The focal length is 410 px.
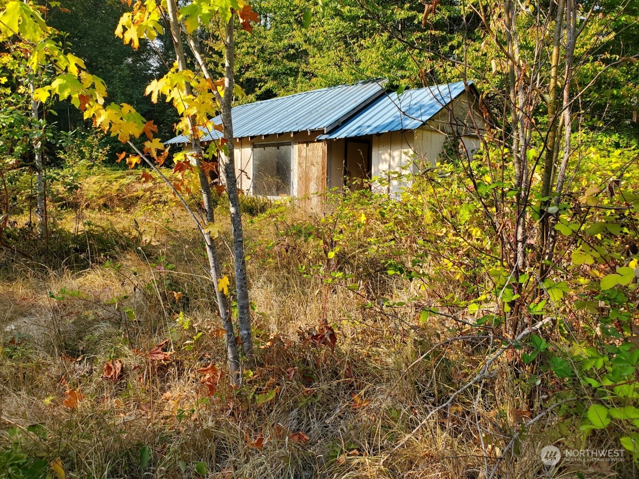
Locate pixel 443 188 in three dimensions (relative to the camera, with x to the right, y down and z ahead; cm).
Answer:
(111, -46, 365)

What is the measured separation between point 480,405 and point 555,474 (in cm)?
52

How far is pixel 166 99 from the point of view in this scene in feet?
7.30

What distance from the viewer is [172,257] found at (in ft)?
17.5

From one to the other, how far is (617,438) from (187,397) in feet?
7.81

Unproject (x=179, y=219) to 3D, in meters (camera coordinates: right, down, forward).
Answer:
(-2.74, -0.39, 7.95)

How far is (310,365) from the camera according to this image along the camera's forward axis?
2.91 metres

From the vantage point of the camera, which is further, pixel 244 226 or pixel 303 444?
pixel 244 226

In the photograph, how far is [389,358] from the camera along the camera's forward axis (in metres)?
2.84

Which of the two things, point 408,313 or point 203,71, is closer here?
point 203,71

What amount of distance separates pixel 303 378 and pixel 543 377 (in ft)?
4.85

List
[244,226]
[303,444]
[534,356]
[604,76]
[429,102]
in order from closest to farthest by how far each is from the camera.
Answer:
1. [534,356]
2. [303,444]
3. [244,226]
4. [429,102]
5. [604,76]

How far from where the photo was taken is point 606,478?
1.73m

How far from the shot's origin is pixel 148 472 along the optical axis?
2.13 metres

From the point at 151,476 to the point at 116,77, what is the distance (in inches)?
975

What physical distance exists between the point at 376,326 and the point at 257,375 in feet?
3.33

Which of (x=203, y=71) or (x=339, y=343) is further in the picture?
(x=339, y=343)

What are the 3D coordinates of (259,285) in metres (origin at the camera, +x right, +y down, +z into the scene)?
(-0.61, 0.47, 4.16)

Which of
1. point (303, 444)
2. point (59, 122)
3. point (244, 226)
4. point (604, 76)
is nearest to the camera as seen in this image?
point (303, 444)

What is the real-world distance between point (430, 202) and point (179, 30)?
7.41 feet

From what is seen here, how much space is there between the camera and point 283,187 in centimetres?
1198

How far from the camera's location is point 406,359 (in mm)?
2738

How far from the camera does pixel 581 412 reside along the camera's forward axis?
173 cm
